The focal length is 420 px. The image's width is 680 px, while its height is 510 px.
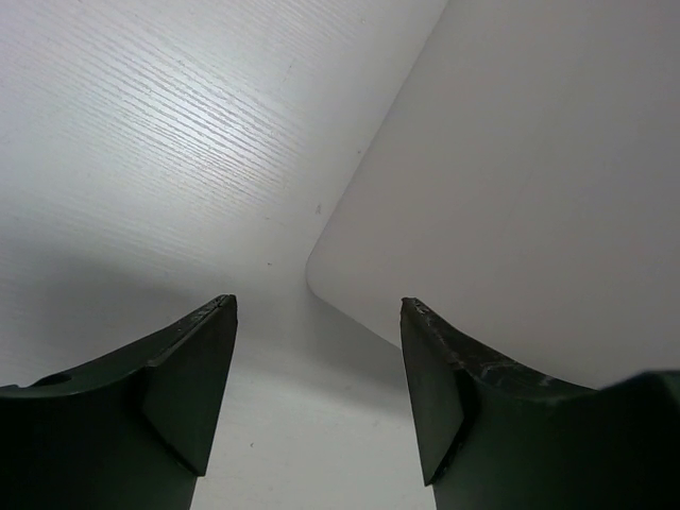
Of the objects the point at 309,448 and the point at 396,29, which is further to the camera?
the point at 309,448

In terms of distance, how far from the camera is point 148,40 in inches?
9.29

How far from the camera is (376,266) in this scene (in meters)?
0.236

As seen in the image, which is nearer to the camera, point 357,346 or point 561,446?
point 561,446

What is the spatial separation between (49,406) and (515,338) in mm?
147

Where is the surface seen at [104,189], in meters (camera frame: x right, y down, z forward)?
(-0.131, -0.040, 0.239)

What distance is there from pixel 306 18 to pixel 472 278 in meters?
0.206

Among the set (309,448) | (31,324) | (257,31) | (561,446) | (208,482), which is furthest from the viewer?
(309,448)

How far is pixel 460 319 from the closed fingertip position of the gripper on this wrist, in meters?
0.068

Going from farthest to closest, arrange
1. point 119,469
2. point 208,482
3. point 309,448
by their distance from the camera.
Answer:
point 309,448, point 208,482, point 119,469

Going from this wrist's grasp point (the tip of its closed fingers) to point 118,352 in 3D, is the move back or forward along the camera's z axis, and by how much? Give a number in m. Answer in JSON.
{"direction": "back", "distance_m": 0.056}

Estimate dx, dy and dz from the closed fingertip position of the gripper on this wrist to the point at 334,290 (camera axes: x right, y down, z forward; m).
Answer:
(0.007, 0.004, 0.122)

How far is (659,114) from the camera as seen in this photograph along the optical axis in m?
0.141

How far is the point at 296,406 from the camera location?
1.052 ft

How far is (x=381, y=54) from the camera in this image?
0.301 meters

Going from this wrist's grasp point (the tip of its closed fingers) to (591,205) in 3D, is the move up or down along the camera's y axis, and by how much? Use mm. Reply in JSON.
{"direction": "up", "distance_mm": 36}

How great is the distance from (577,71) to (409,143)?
10.1cm

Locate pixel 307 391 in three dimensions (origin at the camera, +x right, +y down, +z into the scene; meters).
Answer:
(-0.019, 0.102, 0.322)

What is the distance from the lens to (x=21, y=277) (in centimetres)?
22.9

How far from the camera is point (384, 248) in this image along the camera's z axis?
0.236m

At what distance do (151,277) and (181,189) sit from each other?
0.058m

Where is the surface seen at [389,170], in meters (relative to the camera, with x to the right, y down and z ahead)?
(0.036, -0.056, 0.264)

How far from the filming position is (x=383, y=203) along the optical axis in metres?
0.254

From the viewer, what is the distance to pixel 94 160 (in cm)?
23.5

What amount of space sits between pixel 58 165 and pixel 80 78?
4.9 centimetres

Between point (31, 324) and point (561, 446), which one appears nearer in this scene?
point (561, 446)

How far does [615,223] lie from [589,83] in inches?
2.50
